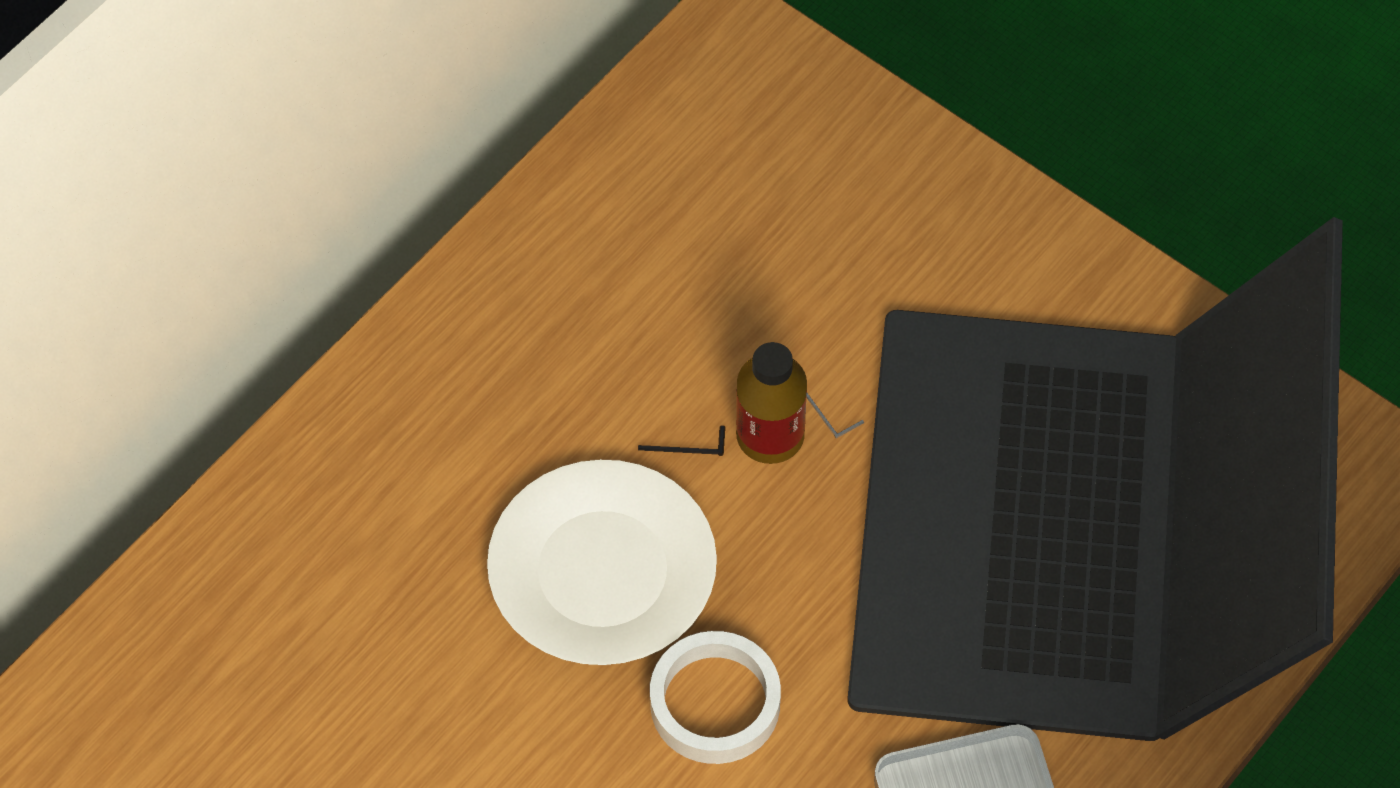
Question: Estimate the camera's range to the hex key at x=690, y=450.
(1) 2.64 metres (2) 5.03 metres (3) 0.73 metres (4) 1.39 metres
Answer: 1

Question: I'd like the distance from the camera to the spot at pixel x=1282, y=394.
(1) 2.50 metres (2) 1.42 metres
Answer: 1

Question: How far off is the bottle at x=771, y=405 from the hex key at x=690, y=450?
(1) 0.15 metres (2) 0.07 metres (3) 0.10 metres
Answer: 3

